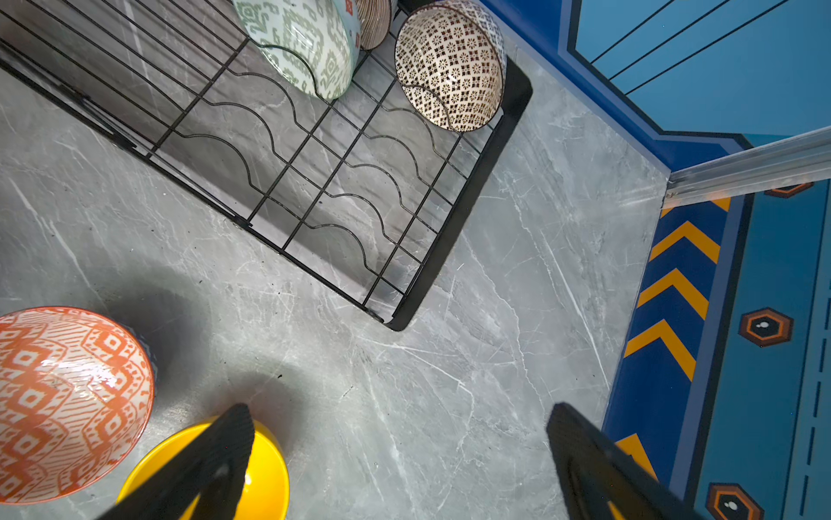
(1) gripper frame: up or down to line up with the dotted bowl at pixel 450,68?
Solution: up
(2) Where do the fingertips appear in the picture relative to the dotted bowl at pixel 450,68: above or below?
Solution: below
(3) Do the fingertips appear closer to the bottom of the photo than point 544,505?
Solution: nope
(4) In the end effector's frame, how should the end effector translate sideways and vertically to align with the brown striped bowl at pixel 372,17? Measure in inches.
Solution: 1.0in left, 5.7in up
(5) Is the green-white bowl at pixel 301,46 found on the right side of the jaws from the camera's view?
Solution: nope
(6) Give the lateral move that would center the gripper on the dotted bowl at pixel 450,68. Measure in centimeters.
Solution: 5.5cm right
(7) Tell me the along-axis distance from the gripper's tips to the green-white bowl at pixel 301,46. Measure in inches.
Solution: 11.1in
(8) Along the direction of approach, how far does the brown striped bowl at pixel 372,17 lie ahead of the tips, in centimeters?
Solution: 25.4cm
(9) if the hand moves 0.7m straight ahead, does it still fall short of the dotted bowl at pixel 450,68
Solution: nope
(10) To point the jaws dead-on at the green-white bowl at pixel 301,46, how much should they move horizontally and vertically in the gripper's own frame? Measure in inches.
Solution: 3.9in left, 5.0in up
